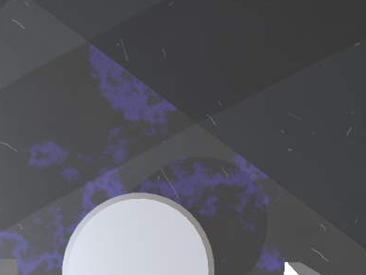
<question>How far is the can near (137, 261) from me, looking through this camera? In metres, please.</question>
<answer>0.228 m</answer>
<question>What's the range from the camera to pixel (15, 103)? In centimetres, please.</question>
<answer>28.4 cm</answer>
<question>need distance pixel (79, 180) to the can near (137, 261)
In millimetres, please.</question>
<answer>74 mm</answer>
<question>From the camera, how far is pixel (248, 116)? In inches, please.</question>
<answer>11.6 in</answer>
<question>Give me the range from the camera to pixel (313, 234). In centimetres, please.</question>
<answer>27.4 cm</answer>
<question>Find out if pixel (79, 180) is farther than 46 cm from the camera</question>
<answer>no</answer>
